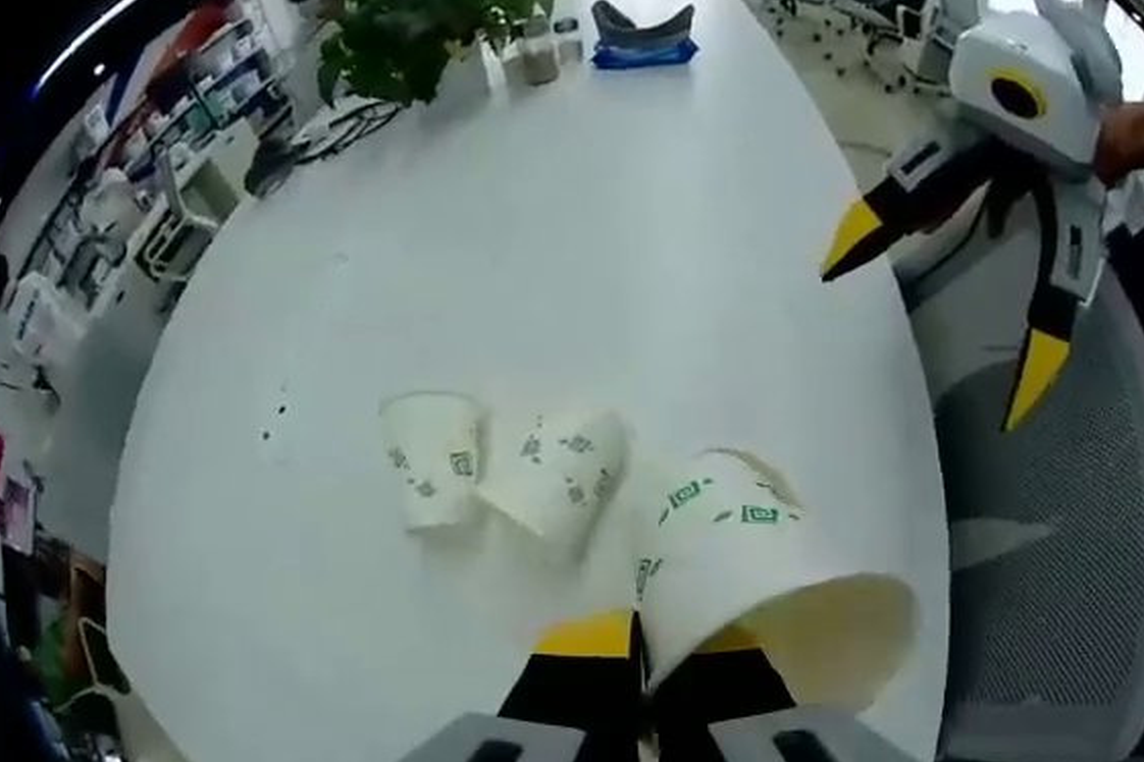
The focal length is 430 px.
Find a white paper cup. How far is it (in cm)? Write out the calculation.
Position in the image: (559, 473)
Endpoints: (509, 446), (606, 497)
Apparent span = sqrt((606 - 509)**2 + (497 - 446)**2) = 110 px
Real span ~ 6.2 cm
Depth = focal length * real span / apparent span = 430 * 6.2 / 110 = 24.2 cm
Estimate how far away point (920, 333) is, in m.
0.349
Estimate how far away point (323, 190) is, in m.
0.501
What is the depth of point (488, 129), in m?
0.497
